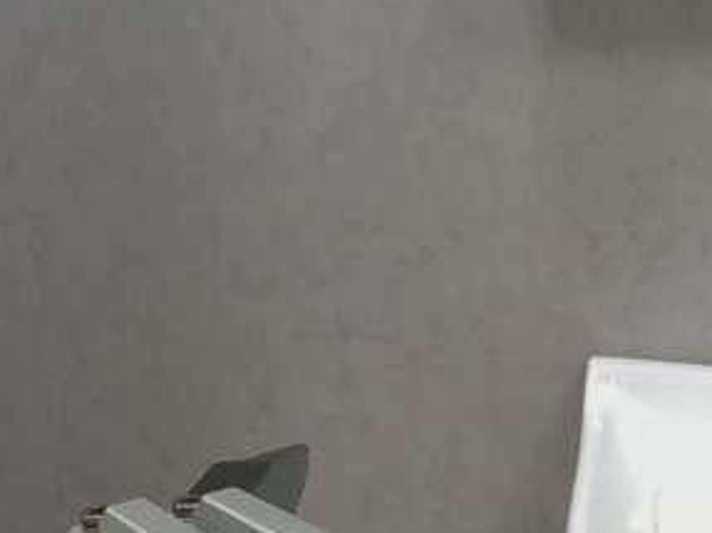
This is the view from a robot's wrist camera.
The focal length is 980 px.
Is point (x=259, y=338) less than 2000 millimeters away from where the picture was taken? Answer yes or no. Yes
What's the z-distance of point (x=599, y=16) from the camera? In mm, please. 693 millimeters
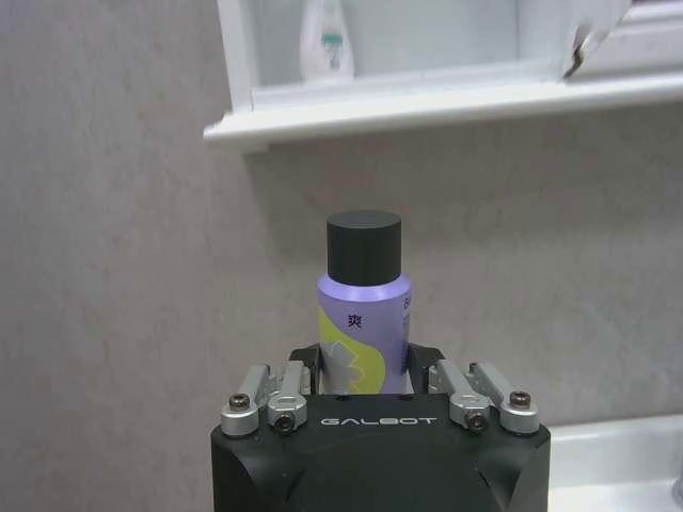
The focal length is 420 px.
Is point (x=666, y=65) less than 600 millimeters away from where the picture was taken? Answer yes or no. Yes
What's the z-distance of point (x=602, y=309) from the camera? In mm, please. 486 millimeters
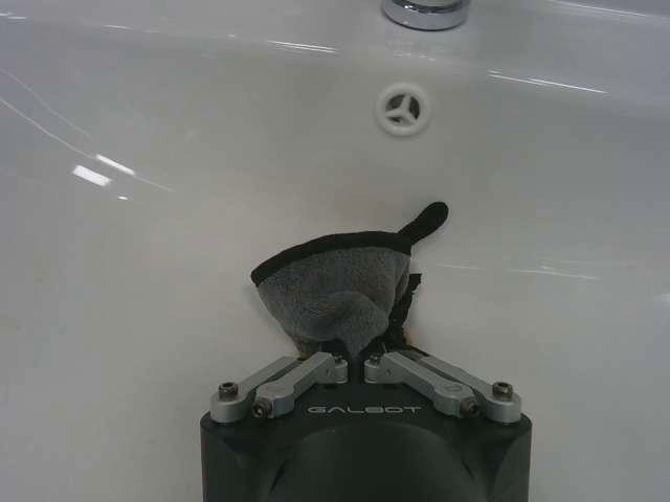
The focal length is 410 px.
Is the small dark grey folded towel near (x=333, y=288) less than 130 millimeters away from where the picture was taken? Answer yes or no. No
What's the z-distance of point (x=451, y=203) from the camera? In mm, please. 233 millimeters
